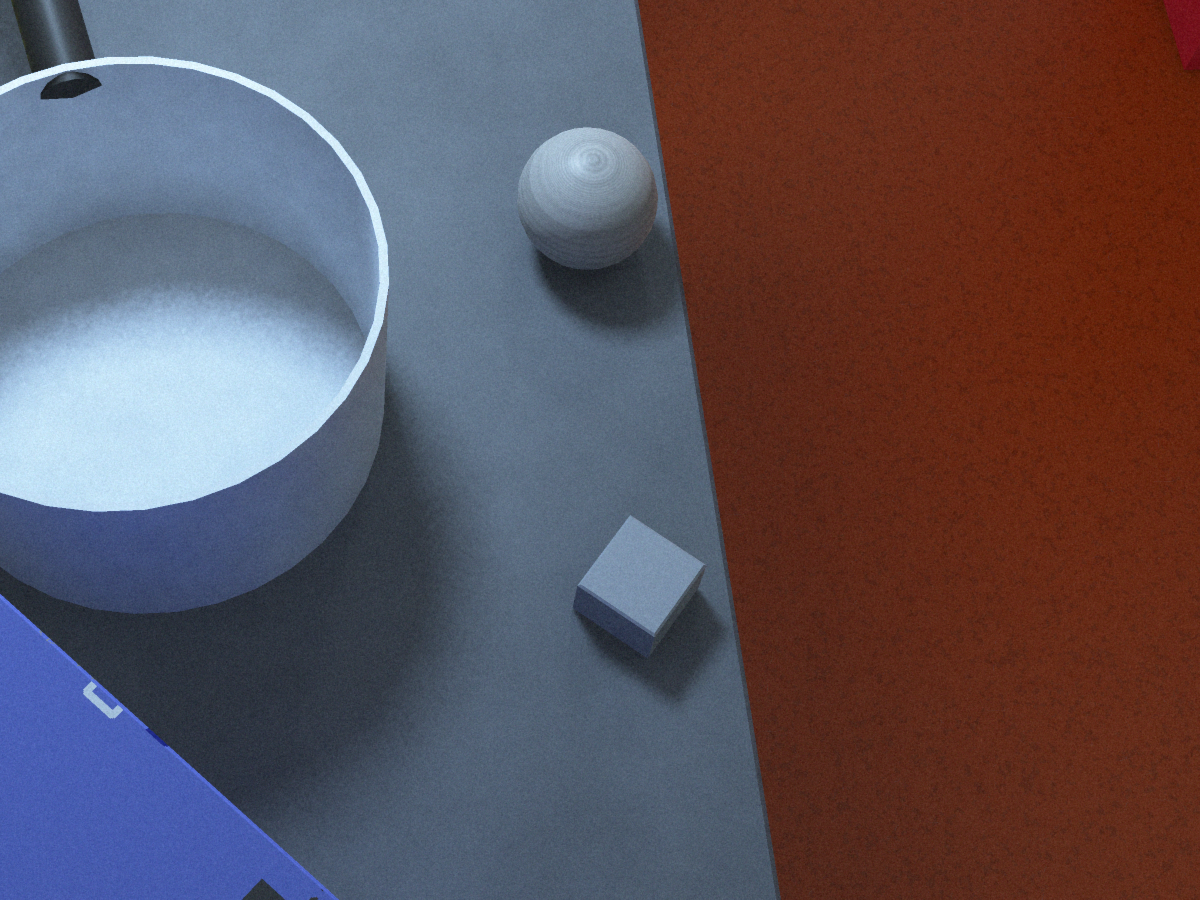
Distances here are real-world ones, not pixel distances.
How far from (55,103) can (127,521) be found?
164mm

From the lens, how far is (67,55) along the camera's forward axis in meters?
0.671

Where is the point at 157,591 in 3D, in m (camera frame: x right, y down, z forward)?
(-0.150, 0.048, 0.669)

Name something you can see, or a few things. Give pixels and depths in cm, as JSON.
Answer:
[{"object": "block", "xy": [638, 586], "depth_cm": 68.4}]

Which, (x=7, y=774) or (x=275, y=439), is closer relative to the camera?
(x=7, y=774)

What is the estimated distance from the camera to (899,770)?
61.30 inches

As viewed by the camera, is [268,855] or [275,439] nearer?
[268,855]

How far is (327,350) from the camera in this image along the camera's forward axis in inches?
28.91

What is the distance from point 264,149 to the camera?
0.702 m

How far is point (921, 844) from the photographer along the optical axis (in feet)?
5.029

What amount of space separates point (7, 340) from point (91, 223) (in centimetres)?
5.7

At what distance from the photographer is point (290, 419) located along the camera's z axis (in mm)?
721

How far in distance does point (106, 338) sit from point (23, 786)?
37.7 centimetres

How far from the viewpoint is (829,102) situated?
1.829 metres

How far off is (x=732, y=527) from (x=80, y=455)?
3.200 feet

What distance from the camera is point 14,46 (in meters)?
0.785

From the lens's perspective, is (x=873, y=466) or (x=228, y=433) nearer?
(x=228, y=433)

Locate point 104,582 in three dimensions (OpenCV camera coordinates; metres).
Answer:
(-0.166, 0.044, 0.660)
